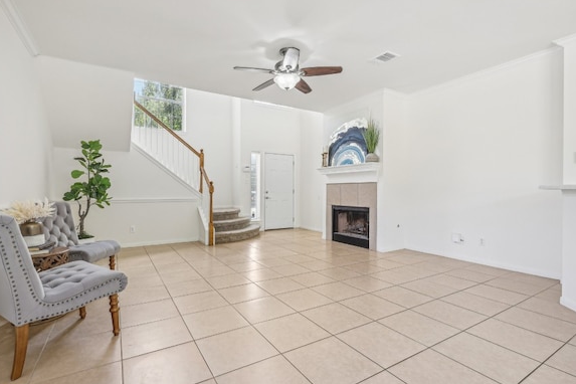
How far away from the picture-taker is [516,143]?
13.3 ft

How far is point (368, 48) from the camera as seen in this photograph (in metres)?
3.59

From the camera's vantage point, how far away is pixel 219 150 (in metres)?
7.49

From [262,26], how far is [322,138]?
4380mm

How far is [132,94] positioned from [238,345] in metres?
4.34

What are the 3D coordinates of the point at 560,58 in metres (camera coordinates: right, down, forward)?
(3.41, -1.68, 3.64)

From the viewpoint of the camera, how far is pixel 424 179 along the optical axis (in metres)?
5.20

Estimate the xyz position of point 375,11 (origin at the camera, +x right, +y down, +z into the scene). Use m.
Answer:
(0.88, -1.82, 2.84)

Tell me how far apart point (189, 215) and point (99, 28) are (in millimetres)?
3798

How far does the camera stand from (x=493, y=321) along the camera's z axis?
8.40 ft

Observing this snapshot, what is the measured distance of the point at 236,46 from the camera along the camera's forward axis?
3453 mm

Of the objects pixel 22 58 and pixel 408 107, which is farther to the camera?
pixel 408 107

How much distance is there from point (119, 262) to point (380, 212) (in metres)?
4.53

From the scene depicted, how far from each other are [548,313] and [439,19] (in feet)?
10.1

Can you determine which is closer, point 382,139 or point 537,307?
point 537,307

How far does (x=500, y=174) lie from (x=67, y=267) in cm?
537

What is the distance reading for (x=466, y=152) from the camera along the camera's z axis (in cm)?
459

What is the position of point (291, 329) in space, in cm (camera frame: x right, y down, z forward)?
(2, 114, 232)

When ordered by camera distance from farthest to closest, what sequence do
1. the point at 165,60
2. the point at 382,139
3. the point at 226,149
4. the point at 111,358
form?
the point at 226,149, the point at 382,139, the point at 165,60, the point at 111,358

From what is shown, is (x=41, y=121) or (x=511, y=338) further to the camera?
(x=41, y=121)

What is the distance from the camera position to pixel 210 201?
18.8ft

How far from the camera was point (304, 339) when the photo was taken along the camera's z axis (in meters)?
2.17

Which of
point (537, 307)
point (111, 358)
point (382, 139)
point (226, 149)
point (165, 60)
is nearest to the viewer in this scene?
point (111, 358)
